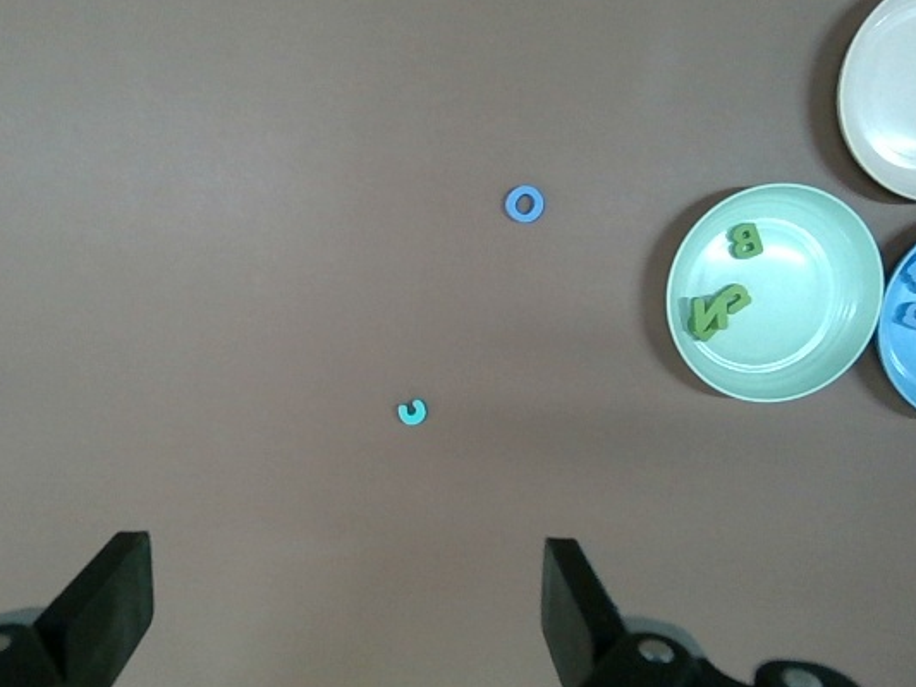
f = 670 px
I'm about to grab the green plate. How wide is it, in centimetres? I'd say 19.5 centimeters.
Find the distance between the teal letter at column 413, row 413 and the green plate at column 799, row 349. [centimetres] The distance is about 37.0 centimeters.
